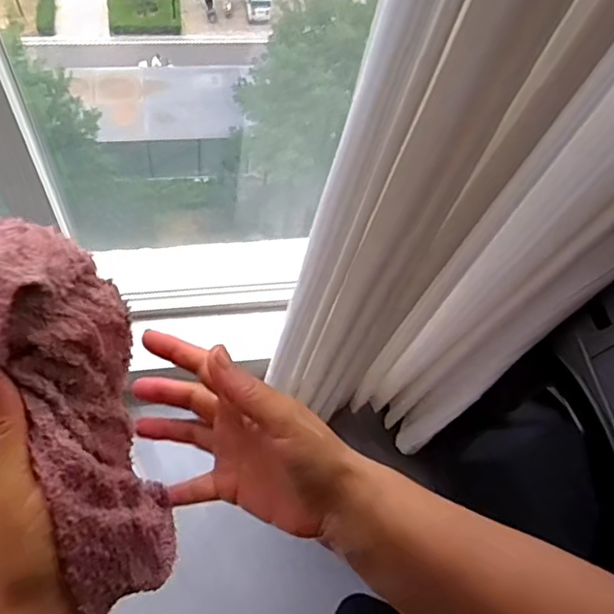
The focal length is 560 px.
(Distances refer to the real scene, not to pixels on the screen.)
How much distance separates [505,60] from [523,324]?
2.258 feet

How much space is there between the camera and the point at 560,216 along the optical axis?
2.796 feet

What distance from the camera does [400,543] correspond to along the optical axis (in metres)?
0.326

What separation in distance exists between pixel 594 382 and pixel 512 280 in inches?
10.69

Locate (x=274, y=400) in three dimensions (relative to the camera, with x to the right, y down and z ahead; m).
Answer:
(-0.019, 0.051, 0.308)

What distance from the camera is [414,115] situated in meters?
0.544

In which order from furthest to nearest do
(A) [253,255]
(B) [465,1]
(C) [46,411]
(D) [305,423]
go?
(A) [253,255] > (B) [465,1] > (D) [305,423] > (C) [46,411]

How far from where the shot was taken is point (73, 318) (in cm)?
26.2

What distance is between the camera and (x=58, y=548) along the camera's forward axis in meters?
0.245

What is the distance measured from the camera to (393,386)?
140.1 centimetres

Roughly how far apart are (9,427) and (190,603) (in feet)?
3.857

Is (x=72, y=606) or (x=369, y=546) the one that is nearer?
(x=72, y=606)

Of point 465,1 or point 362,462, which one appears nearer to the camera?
point 362,462

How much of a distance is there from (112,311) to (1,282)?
79mm

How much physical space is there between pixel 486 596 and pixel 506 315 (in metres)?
0.839

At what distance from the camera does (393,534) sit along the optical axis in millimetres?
326

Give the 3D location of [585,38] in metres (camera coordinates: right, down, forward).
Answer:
(0.228, -0.222, 0.473)

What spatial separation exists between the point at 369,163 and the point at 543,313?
594 millimetres

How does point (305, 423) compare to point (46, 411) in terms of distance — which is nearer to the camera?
point (46, 411)

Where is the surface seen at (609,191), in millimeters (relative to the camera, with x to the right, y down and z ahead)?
(390, -152, 757)

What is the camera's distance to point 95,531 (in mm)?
255

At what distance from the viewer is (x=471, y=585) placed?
32.3 cm

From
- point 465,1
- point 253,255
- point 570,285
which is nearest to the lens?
point 465,1
